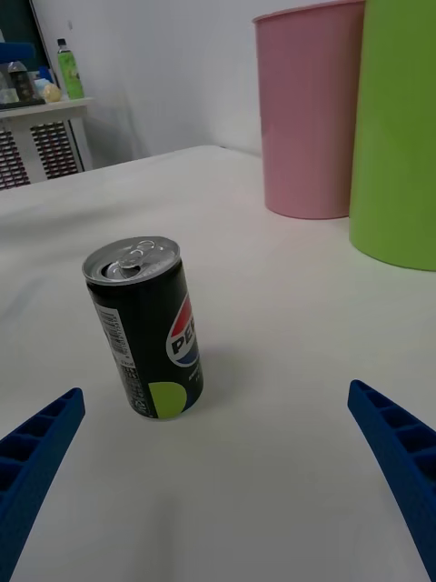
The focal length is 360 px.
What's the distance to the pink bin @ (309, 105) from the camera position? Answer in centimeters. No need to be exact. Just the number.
39

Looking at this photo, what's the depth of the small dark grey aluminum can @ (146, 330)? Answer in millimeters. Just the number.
186

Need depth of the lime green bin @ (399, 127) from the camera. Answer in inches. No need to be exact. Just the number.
11

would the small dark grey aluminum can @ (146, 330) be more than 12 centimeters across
no

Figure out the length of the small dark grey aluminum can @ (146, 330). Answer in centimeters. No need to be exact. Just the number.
11

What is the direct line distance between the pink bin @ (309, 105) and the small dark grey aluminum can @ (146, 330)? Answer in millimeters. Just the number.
330

